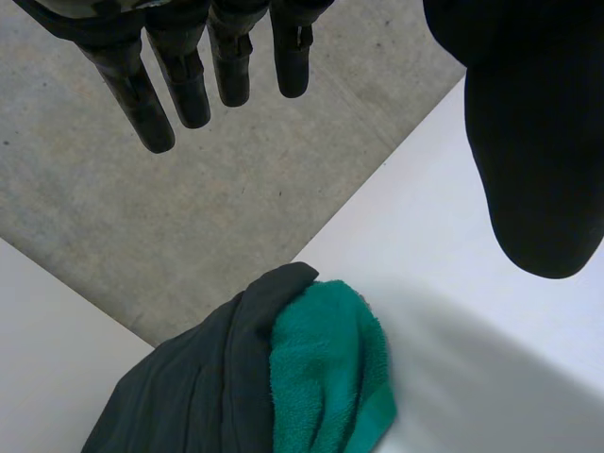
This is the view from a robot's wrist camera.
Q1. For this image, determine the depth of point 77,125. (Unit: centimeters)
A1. 58.5 cm

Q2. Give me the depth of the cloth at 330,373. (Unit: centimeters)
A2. 26.3 cm

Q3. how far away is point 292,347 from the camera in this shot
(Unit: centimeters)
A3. 28.1 cm

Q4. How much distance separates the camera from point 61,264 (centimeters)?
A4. 61.9 cm

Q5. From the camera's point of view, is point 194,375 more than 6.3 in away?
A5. yes

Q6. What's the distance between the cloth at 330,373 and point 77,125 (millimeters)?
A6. 564 mm

